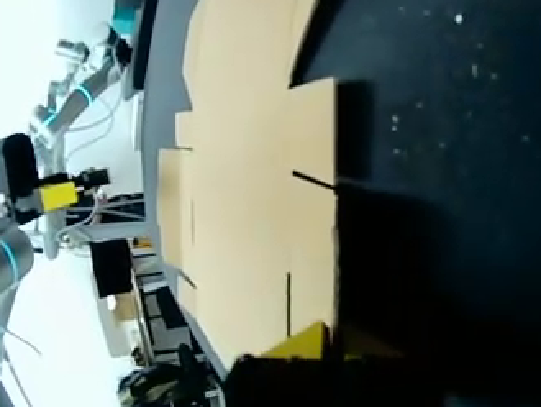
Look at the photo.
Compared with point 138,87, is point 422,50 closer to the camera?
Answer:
Yes
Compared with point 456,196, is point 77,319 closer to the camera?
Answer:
No
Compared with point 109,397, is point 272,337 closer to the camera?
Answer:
Yes
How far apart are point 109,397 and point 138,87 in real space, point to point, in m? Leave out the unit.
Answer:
3.54
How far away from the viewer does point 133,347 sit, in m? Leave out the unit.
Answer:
3.27
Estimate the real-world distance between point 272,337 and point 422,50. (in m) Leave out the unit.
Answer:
0.16
